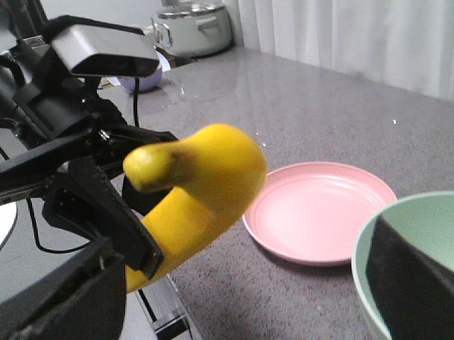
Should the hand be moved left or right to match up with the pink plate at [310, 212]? Right
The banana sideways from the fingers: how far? 1.3 cm to the left
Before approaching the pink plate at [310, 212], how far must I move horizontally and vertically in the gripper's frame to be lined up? 9.5 cm to the right, then 17.0 cm down
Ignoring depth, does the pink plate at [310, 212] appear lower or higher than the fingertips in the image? Higher
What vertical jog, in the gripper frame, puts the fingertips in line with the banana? 1.0 cm up
